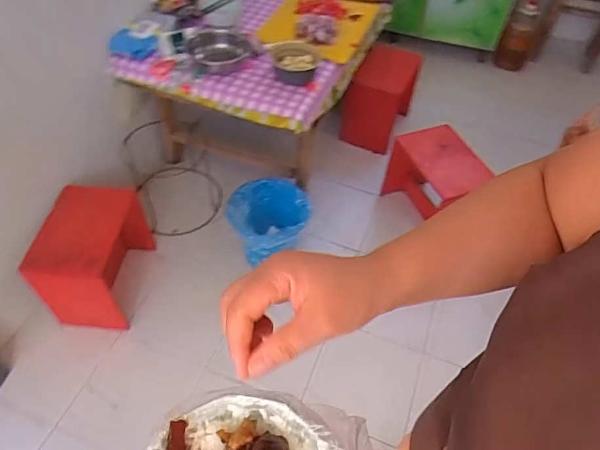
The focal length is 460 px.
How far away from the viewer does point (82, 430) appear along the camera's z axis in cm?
126.3

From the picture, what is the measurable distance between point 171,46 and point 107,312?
2.791ft

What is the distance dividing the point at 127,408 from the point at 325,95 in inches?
43.81

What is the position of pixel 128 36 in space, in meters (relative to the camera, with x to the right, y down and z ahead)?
(-0.528, -0.581, 1.409)

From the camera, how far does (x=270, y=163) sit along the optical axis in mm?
1821

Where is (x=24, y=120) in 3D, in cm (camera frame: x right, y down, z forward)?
(-80.0, -30.4, 133.2)

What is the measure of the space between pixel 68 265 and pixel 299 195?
72.7cm

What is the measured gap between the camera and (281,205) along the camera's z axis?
64.93 inches

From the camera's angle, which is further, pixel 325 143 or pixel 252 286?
pixel 325 143

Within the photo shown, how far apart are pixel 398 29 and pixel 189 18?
1.405m

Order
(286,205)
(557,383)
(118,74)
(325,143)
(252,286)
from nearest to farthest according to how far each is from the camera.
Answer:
(557,383) → (252,286) → (118,74) → (286,205) → (325,143)

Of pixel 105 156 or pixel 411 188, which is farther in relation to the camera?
pixel 411 188

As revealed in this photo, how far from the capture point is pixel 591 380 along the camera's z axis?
0.771ft

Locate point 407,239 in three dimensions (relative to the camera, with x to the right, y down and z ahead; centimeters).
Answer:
(8.6, 1.1, 36.6)

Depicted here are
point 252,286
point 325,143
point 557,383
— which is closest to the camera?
point 557,383

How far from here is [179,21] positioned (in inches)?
61.73

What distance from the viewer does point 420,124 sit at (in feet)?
6.573

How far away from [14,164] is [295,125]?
35.16 inches

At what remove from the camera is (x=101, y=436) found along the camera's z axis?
126.0cm

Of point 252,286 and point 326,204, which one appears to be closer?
point 252,286

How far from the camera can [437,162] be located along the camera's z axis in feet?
5.124

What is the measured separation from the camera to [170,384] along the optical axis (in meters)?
1.355

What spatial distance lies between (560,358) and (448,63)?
224.0 cm
